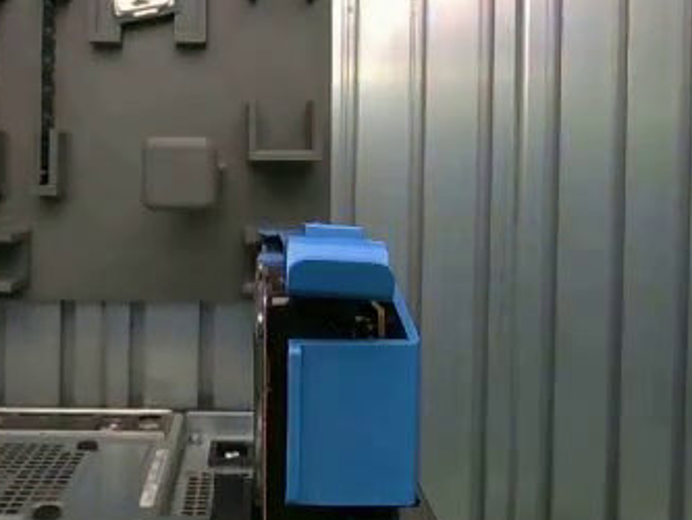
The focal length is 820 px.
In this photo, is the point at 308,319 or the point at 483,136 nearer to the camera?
the point at 308,319

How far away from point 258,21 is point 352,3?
0.056 meters

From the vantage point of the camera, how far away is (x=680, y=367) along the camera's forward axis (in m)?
0.503

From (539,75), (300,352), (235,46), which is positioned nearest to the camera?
(300,352)

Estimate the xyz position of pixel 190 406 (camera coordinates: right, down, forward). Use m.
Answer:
(-0.089, 0.083, 0.467)

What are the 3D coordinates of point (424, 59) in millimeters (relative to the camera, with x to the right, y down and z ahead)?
(45, -116, 471)

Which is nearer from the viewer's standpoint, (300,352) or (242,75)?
(300,352)

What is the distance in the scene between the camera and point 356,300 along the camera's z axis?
0.129 metres

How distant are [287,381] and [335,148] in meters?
0.354

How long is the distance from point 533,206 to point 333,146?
0.121 m

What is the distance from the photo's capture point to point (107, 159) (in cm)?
44.5

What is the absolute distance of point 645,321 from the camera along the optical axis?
498 mm

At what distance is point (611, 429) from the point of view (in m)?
0.501

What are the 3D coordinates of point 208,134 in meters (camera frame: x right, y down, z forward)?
(-0.077, -0.070, 0.451)

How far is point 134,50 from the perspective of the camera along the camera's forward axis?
441mm

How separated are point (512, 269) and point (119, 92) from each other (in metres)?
0.245

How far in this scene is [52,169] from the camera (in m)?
0.423

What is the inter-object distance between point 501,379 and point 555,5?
22.0 cm

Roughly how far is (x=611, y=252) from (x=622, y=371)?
0.227 ft

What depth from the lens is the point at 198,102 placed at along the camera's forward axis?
448 mm

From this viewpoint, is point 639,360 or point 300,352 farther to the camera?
point 639,360

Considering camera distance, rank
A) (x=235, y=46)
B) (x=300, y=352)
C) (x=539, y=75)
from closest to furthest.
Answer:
(x=300, y=352) → (x=235, y=46) → (x=539, y=75)

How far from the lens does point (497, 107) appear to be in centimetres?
47.7
